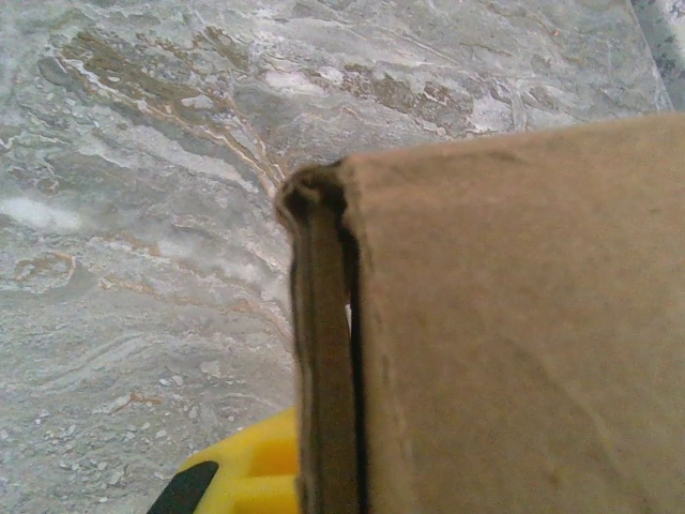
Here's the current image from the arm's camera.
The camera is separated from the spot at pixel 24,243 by 18 centimetres.
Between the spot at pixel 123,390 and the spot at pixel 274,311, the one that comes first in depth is the spot at pixel 123,390.
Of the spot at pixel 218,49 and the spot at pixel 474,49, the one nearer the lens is the spot at pixel 218,49.
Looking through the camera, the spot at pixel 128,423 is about 18 centimetres away.
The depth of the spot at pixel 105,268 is 19 centimetres.
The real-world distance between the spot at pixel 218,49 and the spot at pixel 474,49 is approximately 22 centimetres.
